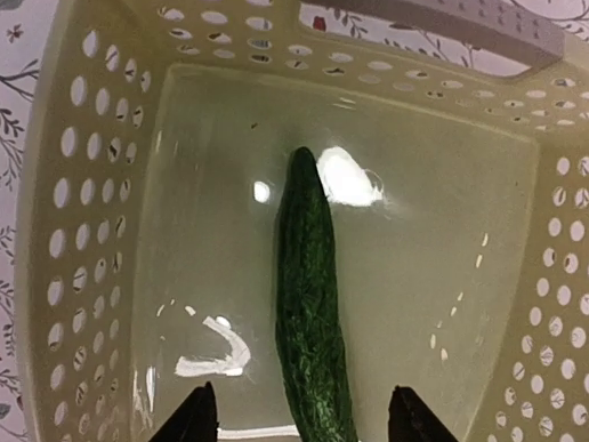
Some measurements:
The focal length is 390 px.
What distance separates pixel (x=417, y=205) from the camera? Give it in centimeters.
The depth is 17.3 centimeters.
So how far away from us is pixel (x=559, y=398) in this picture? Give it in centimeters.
The depth is 13.2 centimeters.
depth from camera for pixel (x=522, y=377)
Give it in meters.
About 0.161 meters.
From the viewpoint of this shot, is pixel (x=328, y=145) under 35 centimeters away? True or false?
true
